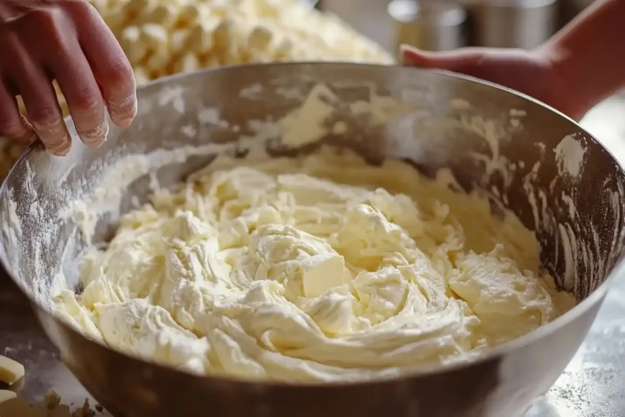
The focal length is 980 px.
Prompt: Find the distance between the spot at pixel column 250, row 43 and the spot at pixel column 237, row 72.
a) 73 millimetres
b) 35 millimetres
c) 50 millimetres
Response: b

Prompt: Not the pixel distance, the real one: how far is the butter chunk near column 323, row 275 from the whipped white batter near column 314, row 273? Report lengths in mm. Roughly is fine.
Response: 6 millimetres.

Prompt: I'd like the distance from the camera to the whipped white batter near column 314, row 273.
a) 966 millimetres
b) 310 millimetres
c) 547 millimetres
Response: c

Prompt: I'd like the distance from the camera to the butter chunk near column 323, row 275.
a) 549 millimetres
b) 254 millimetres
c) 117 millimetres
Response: a

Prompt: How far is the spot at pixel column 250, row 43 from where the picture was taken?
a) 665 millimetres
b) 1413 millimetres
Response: a

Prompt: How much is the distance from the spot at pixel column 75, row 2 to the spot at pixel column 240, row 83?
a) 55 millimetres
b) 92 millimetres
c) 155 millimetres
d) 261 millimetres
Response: c

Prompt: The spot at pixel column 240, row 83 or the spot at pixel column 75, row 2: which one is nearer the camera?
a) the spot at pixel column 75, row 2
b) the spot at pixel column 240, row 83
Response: a

